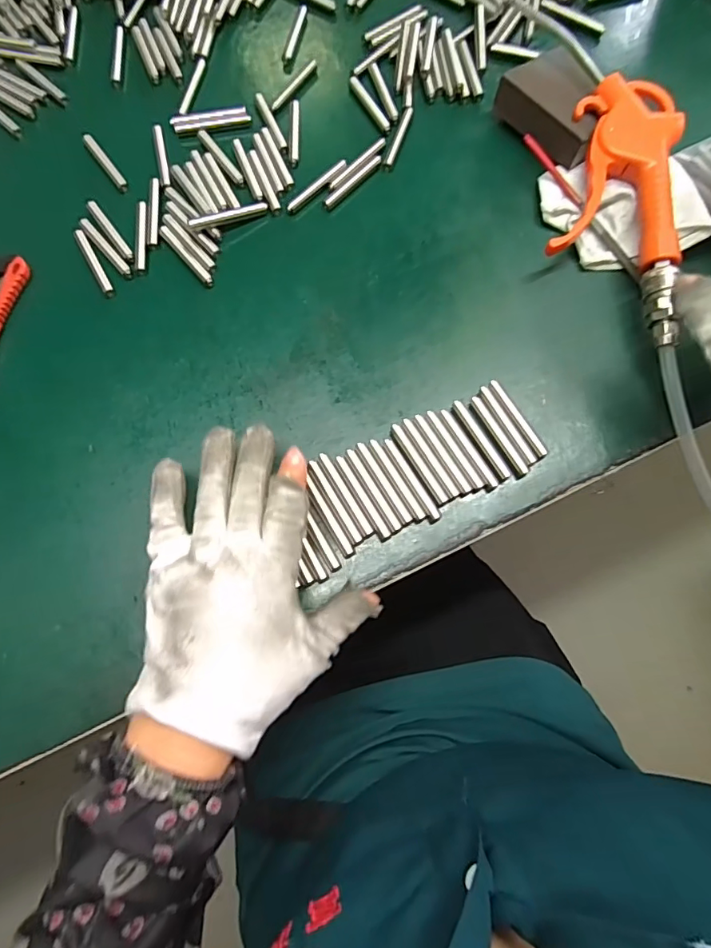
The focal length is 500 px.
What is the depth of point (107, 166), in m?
0.369
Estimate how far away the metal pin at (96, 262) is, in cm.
34.7
